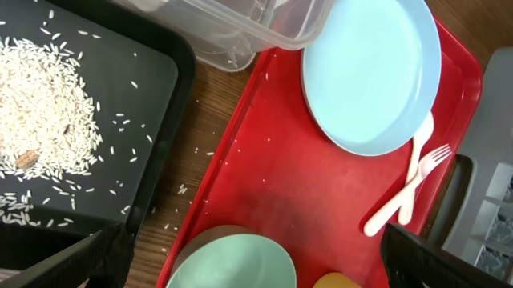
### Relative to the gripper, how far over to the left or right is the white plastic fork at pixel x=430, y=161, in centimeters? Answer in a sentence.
Measured left/right from the fingertips, the white plastic fork at pixel x=430, y=161 sits 22.5cm right.

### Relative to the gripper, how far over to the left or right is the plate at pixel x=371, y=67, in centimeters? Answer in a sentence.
Measured left/right from the fingertips, the plate at pixel x=371, y=67 sits 12.8cm right.

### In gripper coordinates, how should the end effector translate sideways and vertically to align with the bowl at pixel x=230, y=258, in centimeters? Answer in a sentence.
The in-plane displacement from the gripper axis to the bowl at pixel x=230, y=258 amounts to 2.6cm left and 14.3cm down.

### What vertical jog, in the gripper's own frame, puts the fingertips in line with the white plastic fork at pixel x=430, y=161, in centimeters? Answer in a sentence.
The gripper's vertical error to the white plastic fork at pixel x=430, y=161, expressed in its own frame, is 9.4cm down.

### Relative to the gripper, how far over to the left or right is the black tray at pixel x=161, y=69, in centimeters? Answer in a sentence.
Measured left/right from the fingertips, the black tray at pixel x=161, y=69 sits 7.9cm left.

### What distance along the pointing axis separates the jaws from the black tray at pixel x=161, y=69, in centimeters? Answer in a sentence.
For the fingertips to be even with the black tray at pixel x=161, y=69, the arm must advance 15.0cm.

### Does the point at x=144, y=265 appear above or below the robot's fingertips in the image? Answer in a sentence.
In the image, the point at x=144, y=265 is below the robot's fingertips.

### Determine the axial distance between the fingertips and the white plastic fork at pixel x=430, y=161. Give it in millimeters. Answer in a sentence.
The approach-axis offset between the TCP and the white plastic fork at pixel x=430, y=161 is 221mm.

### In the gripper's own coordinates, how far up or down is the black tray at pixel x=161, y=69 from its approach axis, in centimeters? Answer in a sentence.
The TCP, moving up or down in gripper coordinates to center on the black tray at pixel x=161, y=69, needs to go 3.4cm up.

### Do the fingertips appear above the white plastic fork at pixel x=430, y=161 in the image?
No.

